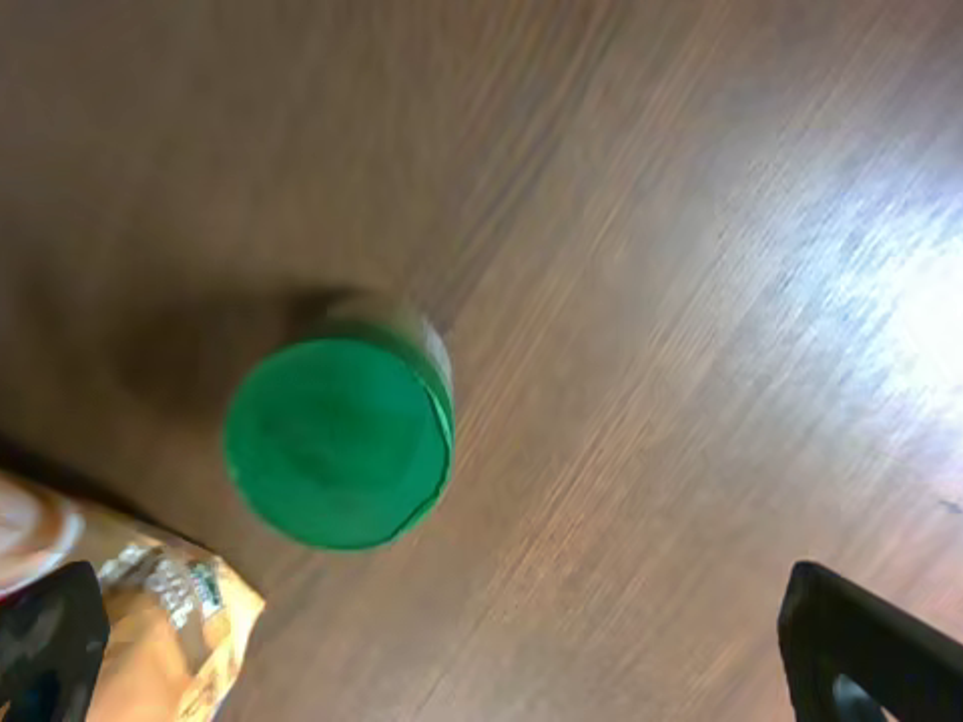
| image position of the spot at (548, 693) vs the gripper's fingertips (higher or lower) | lower |
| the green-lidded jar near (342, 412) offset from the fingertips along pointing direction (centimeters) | 9 |
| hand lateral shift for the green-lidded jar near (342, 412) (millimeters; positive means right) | -31 |
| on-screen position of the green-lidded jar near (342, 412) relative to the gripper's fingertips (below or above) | above |
